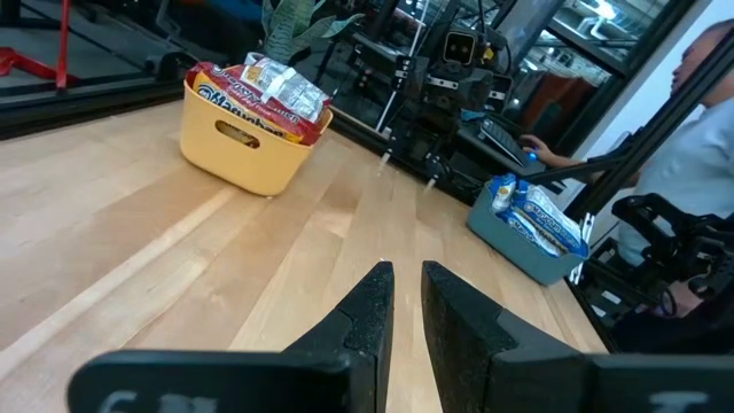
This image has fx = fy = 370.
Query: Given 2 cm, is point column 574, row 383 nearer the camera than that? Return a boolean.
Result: False
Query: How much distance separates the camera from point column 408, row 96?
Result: 60.2 cm.
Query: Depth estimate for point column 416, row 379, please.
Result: 30.8 cm.
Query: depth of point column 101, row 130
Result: 37.0 cm.
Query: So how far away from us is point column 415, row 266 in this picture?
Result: 46.3 cm.
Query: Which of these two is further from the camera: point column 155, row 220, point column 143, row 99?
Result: Point column 143, row 99.
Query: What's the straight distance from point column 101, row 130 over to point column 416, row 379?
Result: 38.6 cm.
